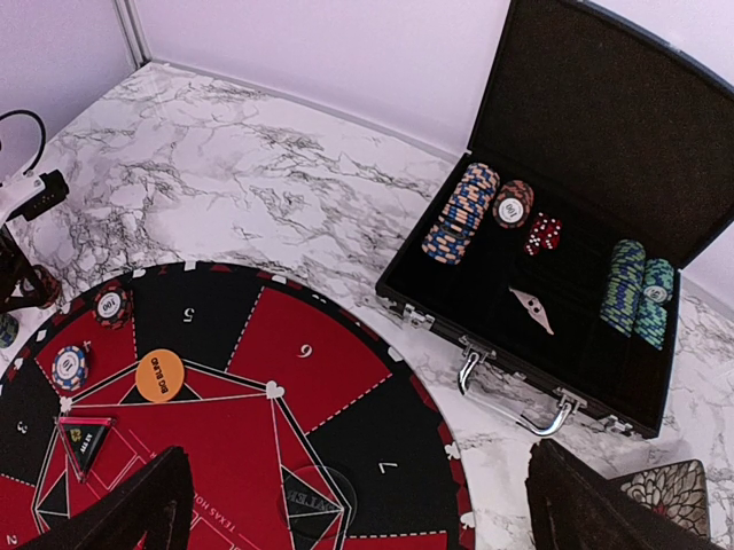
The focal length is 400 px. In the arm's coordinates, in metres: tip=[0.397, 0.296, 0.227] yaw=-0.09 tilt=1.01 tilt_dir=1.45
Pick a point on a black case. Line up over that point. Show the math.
Black case: at (598, 115)
Where the gripper would land: (348, 487)
Error right in the picture ≈ 0.233 m
Error up in the picture ≈ 0.283 m
Picture right, in the arm's axes = (cos(yaw), sin(yaw)) = (cos(-0.09), sin(-0.09)) = (0.996, -0.090)
Picture up, in the arm's axes = (-sin(yaw), cos(yaw)) = (0.090, 0.996)
Move = error right × picture right + error up × picture up = 0.233 × (0.996, -0.090) + 0.283 × (0.090, 0.996) = (0.258, 0.261) m
New position = tip + move = (0.397, 0.296) + (0.258, 0.261) = (0.655, 0.557) m
Length of the move = √(0.258² + 0.261²) = 0.367 m
Lined up already (within 0.02 m)? 0.367 ≥ 0.02, so no
